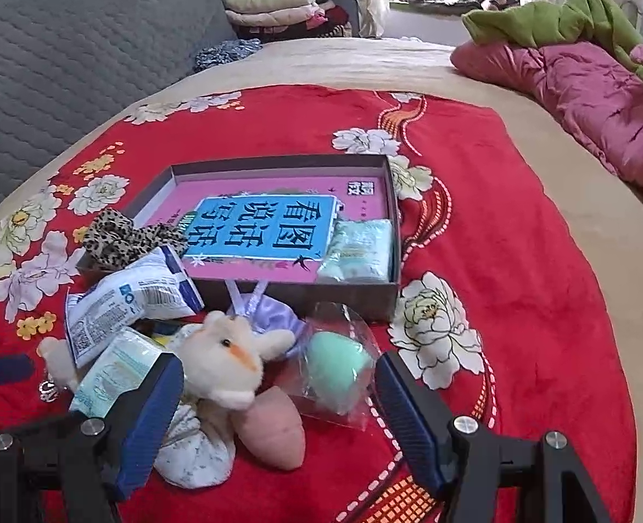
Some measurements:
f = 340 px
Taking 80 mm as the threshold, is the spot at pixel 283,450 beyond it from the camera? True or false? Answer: True
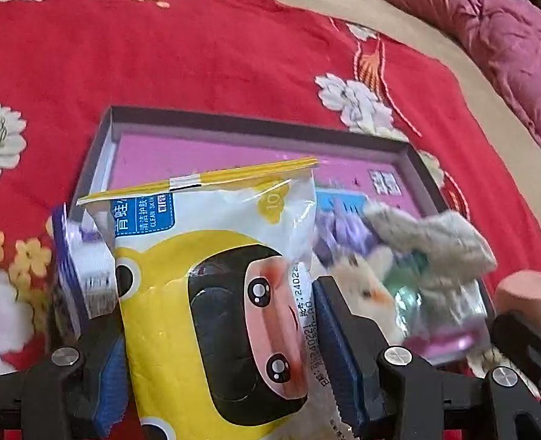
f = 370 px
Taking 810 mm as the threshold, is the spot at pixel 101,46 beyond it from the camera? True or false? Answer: False
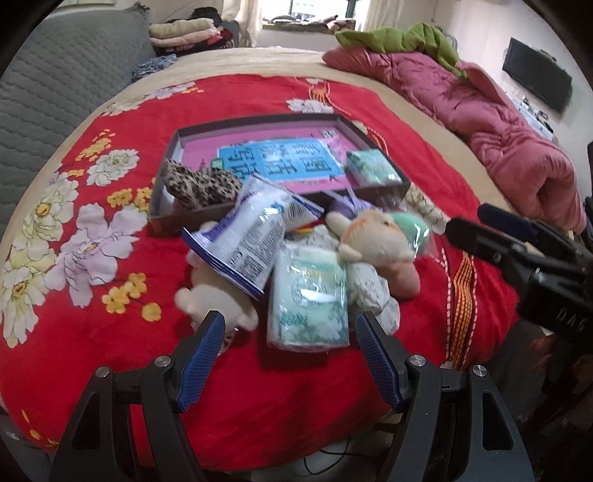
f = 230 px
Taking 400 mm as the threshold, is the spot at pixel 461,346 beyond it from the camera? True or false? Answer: False
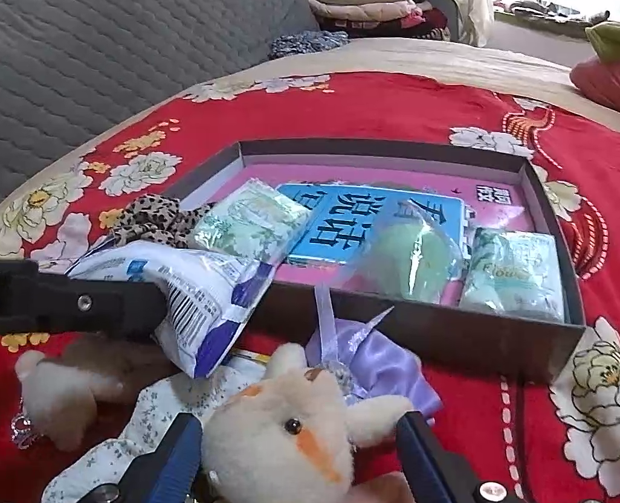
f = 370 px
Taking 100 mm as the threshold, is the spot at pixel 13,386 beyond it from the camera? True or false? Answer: True
